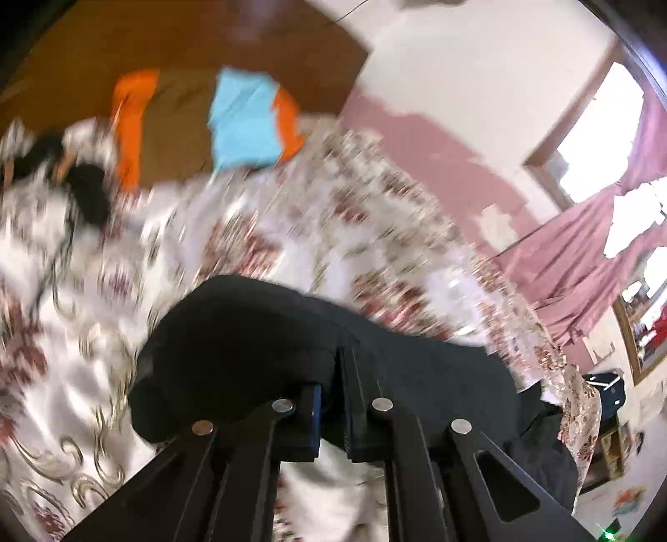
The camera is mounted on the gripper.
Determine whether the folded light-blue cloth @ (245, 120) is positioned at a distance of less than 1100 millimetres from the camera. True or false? true
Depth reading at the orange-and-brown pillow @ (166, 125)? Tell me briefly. Looks like 298 millimetres.
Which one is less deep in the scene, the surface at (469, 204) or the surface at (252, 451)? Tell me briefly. The nearer one is the surface at (252, 451).
